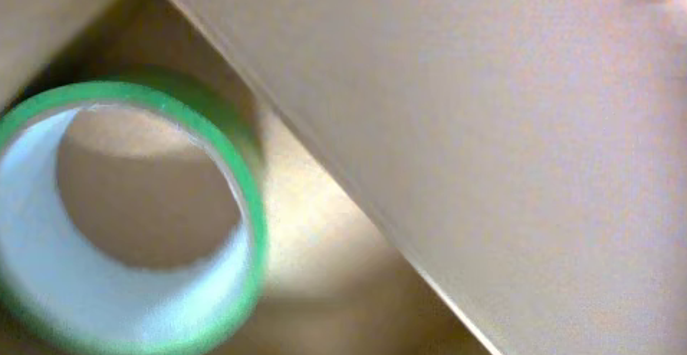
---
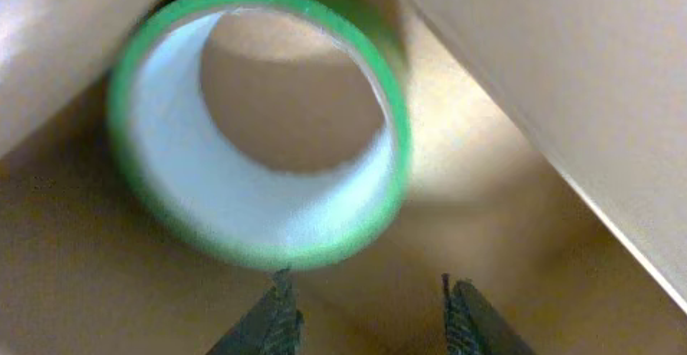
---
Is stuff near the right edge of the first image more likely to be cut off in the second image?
yes

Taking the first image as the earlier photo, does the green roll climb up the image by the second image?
yes

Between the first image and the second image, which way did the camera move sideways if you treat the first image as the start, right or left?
left

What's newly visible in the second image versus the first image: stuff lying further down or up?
down

